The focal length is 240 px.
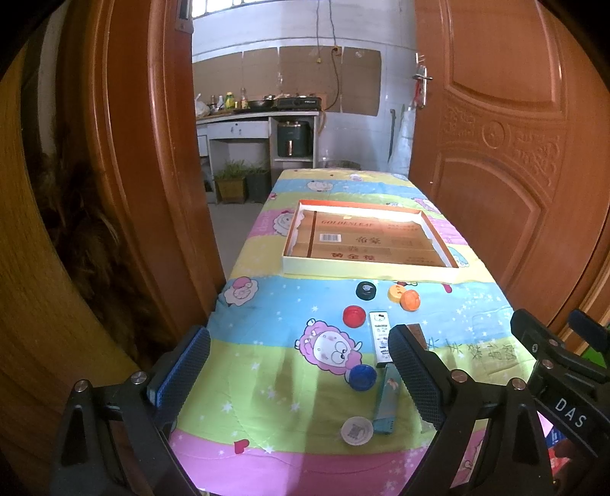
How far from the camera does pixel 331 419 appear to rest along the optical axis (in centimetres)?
19.9

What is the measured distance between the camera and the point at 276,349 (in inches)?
10.54

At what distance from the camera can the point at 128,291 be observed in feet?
0.609

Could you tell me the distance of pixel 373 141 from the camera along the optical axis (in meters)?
1.897

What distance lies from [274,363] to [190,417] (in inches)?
4.60

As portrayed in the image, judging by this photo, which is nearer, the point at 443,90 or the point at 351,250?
the point at 351,250

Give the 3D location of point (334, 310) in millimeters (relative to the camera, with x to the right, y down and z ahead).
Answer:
(45, 68, 319)

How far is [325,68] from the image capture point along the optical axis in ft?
5.018

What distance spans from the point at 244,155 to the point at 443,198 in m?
1.697

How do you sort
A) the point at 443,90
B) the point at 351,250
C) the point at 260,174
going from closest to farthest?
the point at 351,250 < the point at 443,90 < the point at 260,174

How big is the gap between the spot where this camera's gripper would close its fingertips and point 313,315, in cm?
18.7

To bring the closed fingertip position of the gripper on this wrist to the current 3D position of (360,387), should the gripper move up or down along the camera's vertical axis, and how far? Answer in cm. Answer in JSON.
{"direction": "down", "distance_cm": 10.0}

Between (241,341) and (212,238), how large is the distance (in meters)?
0.149

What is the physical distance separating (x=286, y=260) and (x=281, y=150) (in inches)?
62.80

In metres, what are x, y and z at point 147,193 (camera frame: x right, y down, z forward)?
(-0.147, -0.065, 0.184)

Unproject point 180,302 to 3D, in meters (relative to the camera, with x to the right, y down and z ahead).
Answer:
(-0.149, 0.051, 0.261)

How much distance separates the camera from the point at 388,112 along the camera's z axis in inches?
67.30

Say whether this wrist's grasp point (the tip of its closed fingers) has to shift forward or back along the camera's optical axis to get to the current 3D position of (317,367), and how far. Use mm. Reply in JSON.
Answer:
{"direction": "forward", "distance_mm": 120}

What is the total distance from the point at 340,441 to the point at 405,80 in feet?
7.880

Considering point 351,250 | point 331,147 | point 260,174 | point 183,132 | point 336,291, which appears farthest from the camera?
point 331,147

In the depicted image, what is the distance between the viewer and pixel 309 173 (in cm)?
84.8

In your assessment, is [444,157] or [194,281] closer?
[194,281]

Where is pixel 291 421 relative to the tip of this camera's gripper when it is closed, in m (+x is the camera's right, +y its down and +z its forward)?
(-0.010, 0.126, 0.066)

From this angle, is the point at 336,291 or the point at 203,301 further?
the point at 336,291

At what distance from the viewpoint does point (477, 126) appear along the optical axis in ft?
1.660

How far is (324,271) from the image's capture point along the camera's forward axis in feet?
1.196

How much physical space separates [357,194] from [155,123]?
595 mm
